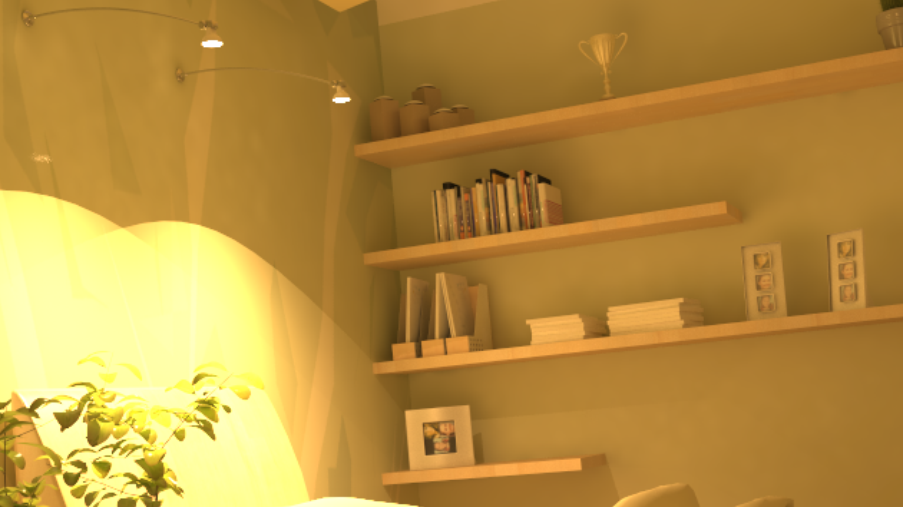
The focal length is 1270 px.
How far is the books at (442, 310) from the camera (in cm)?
465.1
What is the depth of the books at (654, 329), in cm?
438.2
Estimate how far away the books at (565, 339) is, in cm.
449.7
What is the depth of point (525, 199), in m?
4.55
